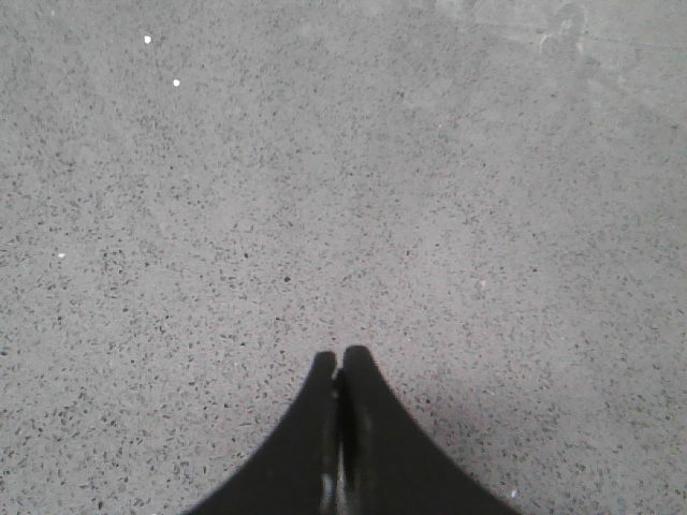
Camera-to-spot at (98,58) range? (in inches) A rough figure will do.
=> 14 inches.
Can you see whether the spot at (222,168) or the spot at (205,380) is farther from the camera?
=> The spot at (222,168).
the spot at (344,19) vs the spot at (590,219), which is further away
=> The spot at (344,19).
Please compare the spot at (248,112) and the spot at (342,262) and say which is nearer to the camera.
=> The spot at (342,262).
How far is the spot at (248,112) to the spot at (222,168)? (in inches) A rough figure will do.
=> 2 inches.
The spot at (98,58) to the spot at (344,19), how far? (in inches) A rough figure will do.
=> 7 inches.
